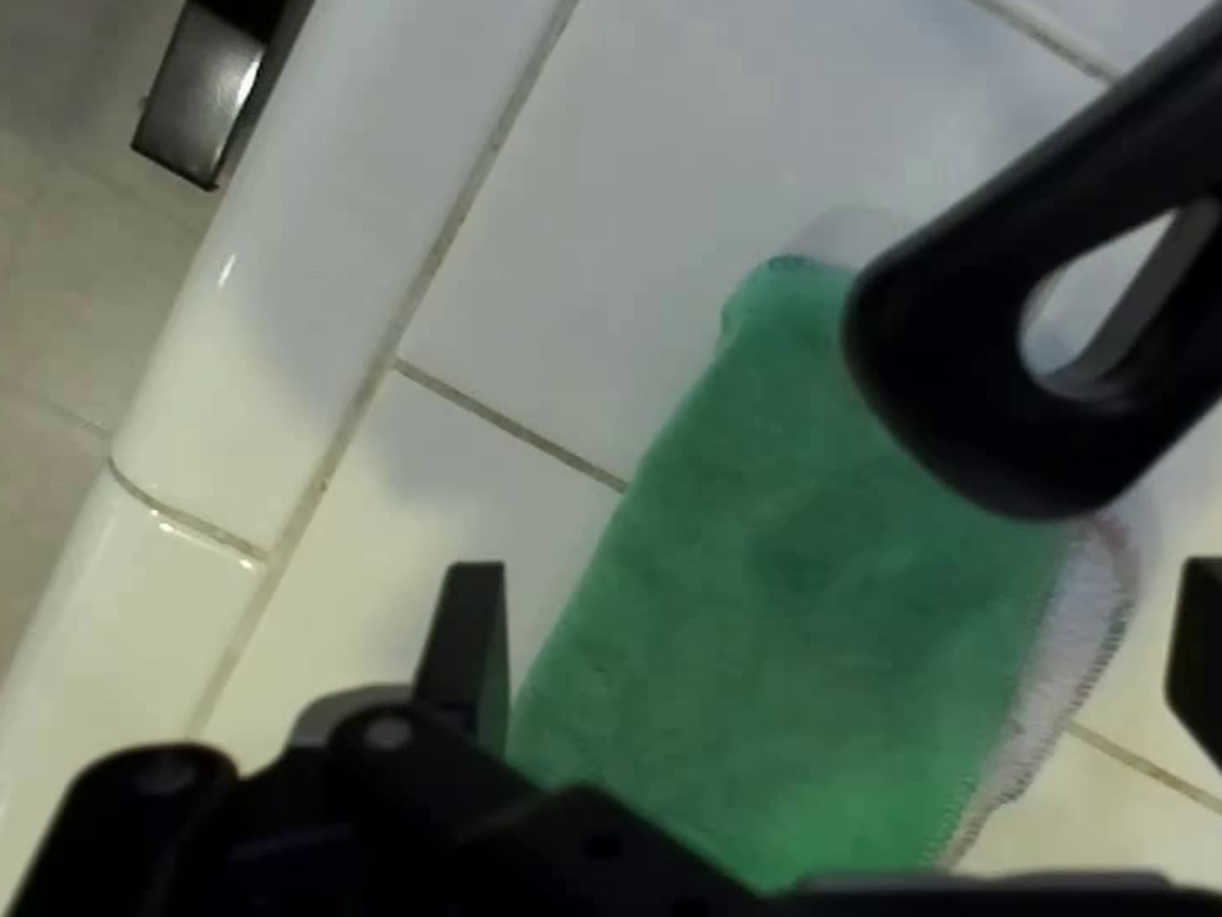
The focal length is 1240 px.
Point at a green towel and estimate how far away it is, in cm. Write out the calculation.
Pixel: (777, 673)
Edge pixels: (628, 494), (1013, 697)
Apparent size = √((1013 − 628)² + (697 − 494)²) = 435 px
Real size ≈ 8.9 cm
Distance = focal length × real size / apparent size = 1240 × 8.9 / 435 = 25.4 cm
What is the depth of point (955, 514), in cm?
23.6
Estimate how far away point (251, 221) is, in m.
0.236
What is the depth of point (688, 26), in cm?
22.5
